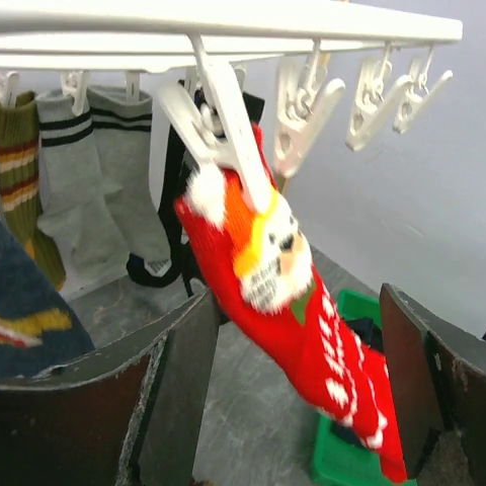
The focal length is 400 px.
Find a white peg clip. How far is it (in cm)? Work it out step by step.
Location: (373, 108)
Opposite edges: (373, 135), (390, 47)
Size in the image = √((390 - 373)² + (135 - 47)²) = 90 px
Actual size ≈ 5.1 cm
Depth = focal length · actual size / size in the image = 400 · 5.1 / 90 = 22.7 cm
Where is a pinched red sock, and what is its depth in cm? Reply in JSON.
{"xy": [253, 257], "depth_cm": 14.8}
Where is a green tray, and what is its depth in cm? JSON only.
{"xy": [339, 463], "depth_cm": 59.6}
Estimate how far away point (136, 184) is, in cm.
53.8
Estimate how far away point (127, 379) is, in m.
0.071
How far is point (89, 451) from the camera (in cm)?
6.1
